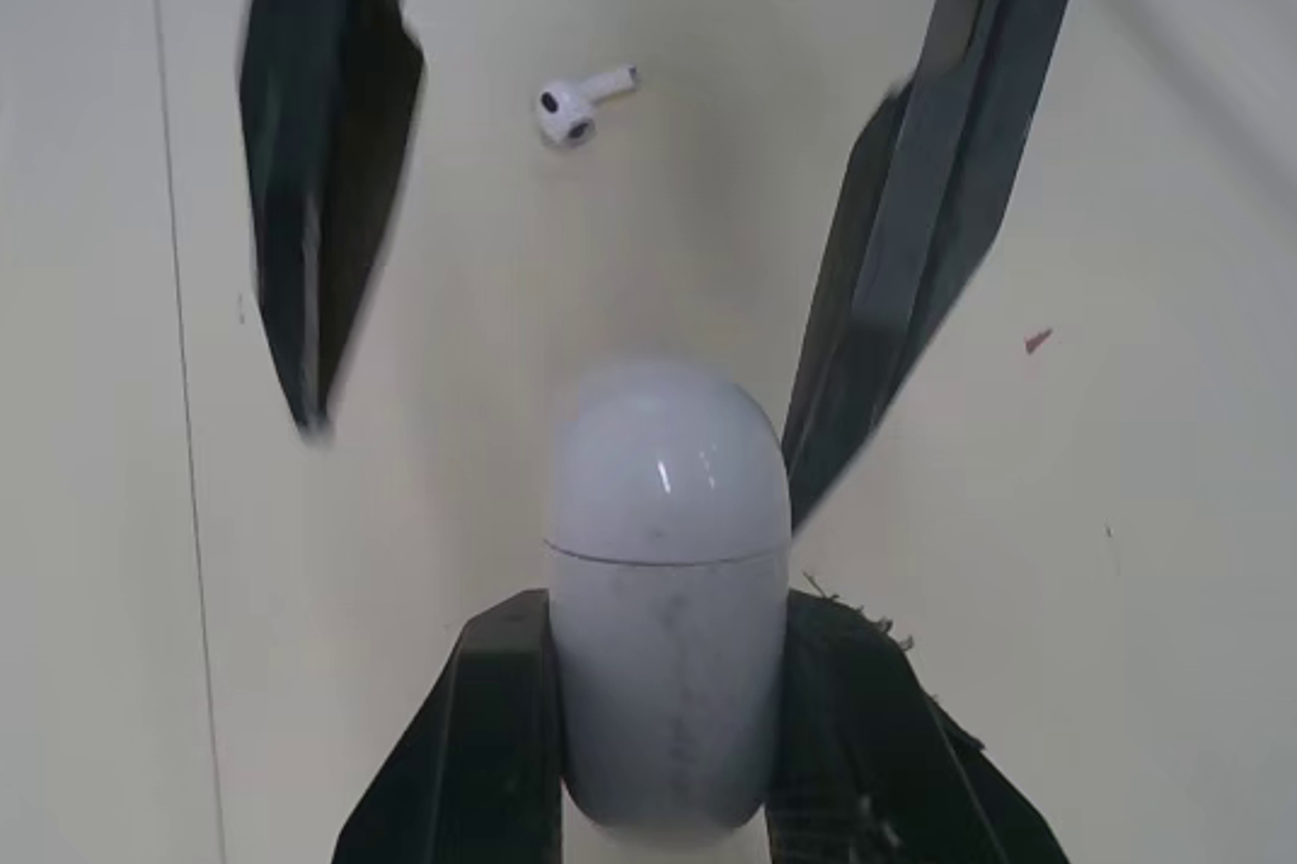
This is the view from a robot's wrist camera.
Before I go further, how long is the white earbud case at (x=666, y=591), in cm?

approx. 4.1cm

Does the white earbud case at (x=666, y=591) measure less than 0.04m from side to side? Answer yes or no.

yes

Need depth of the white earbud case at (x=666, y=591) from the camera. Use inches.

approx. 2.9in

